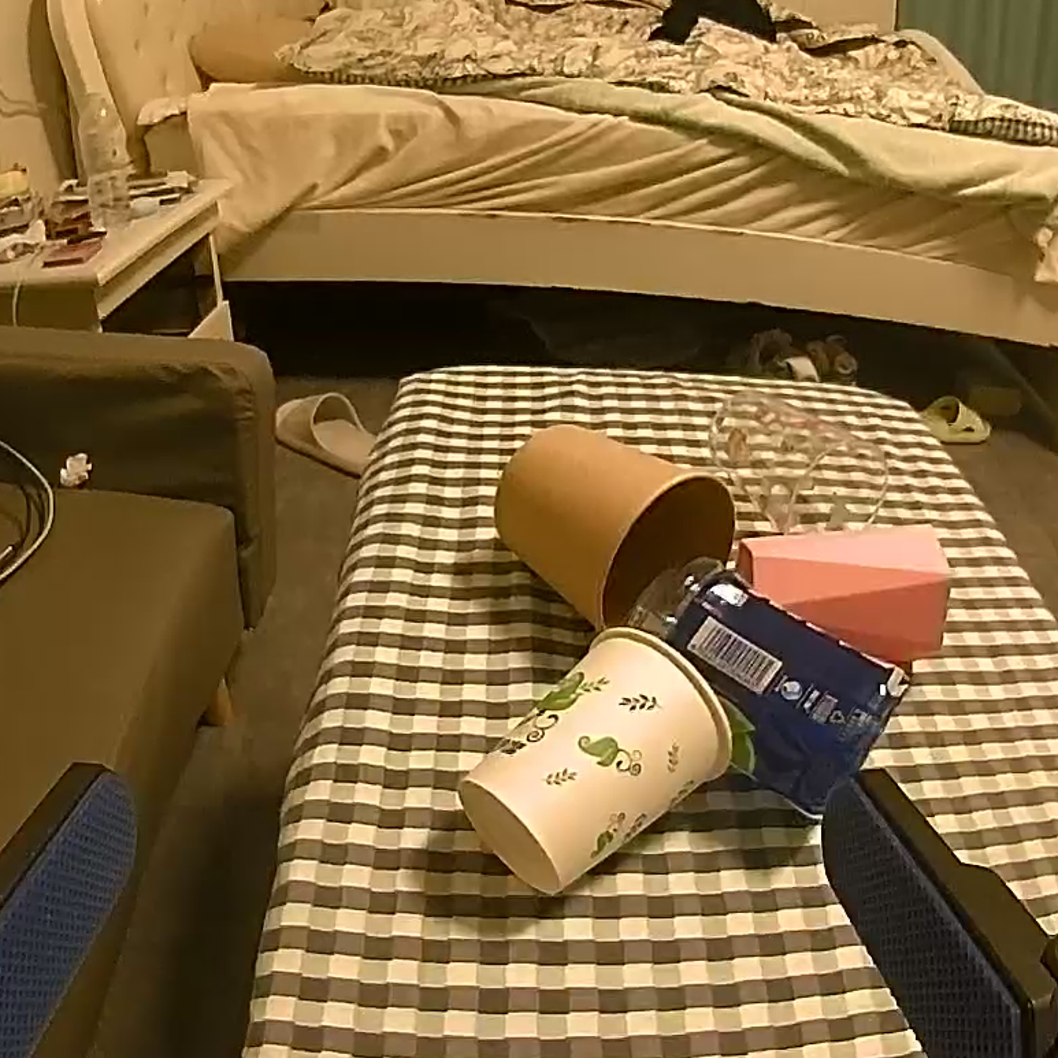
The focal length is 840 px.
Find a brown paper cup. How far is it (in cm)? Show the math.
Location: (587, 508)
Edge pixels: (549, 583), (662, 460)
Size in the image = sqrt((662 - 549)^2 + (583 - 460)^2) = 167 px
Real size: about 7.5 cm
Distance from the camera = focal length * real size / size in the image = 840 * 7.5 / 167 = 37.7 cm
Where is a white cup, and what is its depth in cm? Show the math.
Location: (633, 731)
Edge pixels: (508, 864), (693, 669)
Size in the image = sqrt((693 - 508)^2 + (864 - 669)^2) = 269 px
Real size: about 9.3 cm
Distance from the camera = focal length * real size / size in the image = 840 * 9.3 / 269 = 29.0 cm
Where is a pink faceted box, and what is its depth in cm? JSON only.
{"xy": [876, 589], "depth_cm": 34.5}
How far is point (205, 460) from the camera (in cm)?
83.4
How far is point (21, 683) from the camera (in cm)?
62.3
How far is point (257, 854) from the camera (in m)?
0.847
